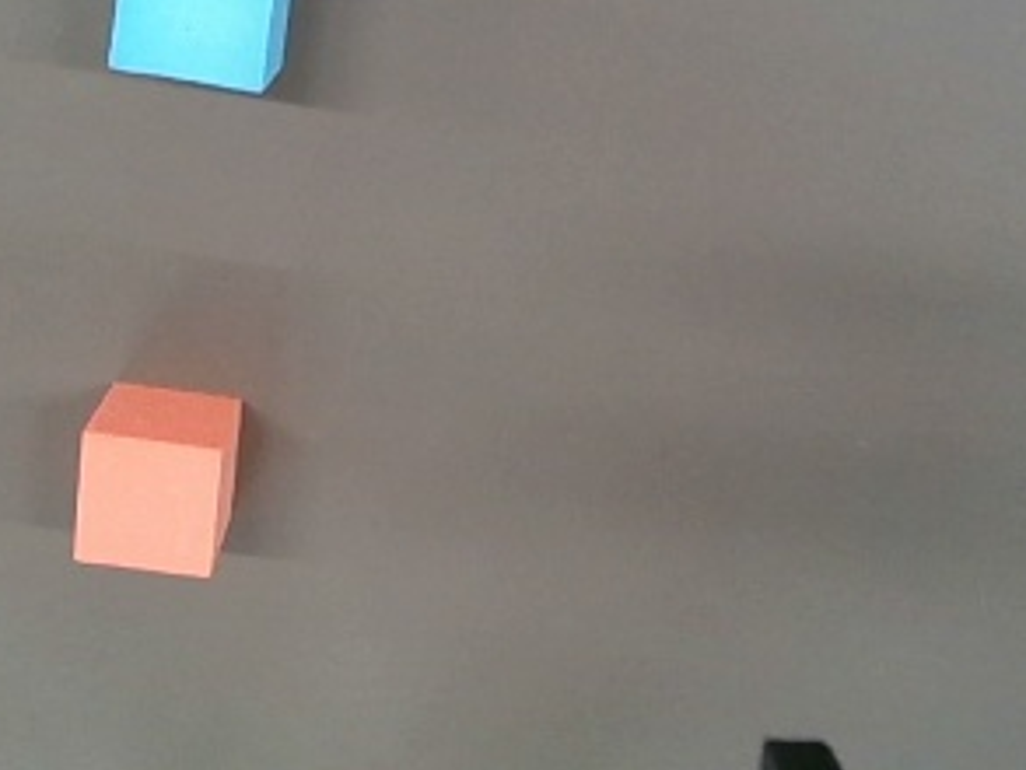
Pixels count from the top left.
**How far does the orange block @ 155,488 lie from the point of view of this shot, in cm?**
About 58.0 centimeters.

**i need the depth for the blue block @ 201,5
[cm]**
About 51.6 centimeters.

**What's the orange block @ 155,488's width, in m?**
About 0.065 meters.

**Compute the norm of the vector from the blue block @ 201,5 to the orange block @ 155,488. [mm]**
About 207 millimeters.

